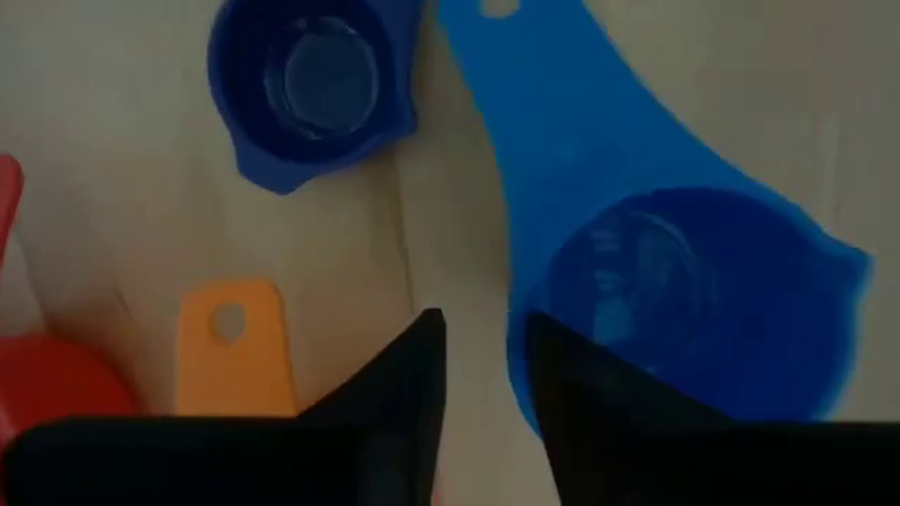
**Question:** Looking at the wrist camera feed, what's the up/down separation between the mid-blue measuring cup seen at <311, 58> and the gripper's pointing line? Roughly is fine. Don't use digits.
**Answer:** Sixty-five millimetres up

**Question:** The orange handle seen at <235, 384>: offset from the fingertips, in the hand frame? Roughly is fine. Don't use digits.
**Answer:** Sixty-eight millimetres left; seventeen millimetres down; five millimetres forward

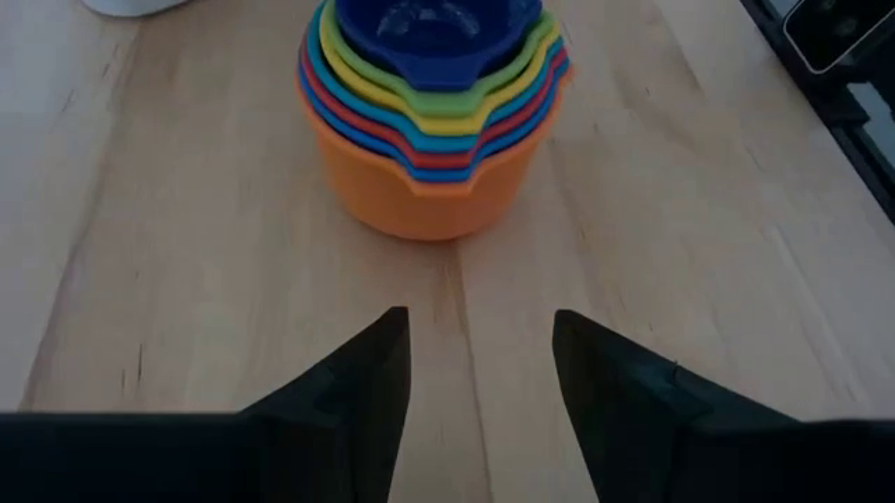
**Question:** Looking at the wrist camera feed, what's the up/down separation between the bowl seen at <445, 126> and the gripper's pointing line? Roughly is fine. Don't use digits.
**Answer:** Forty-seven millimetres up

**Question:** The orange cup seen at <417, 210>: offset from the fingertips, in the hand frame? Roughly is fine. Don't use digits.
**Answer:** Twenty-one millimetres left; nineteen millimetres up; forty-eight millimetres forward

